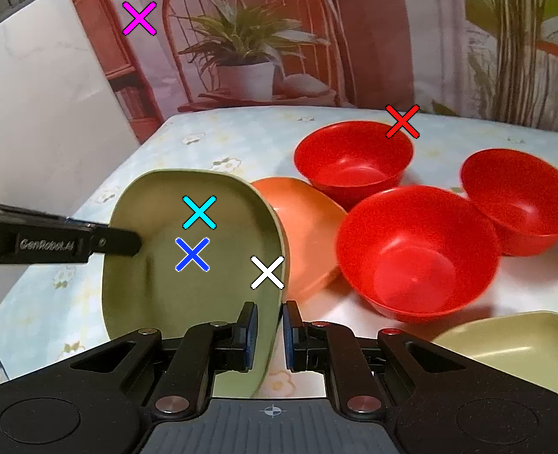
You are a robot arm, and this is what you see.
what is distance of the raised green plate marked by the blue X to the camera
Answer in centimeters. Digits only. 19.9
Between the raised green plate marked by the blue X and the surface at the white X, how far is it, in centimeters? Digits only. 5.2
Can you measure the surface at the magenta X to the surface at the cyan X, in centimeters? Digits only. 69.9
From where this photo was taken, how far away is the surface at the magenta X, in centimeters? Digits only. 61.5
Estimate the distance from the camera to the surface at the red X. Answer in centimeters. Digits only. 42.7
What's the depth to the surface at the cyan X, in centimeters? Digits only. 20.2
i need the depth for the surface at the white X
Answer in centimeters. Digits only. 17.8
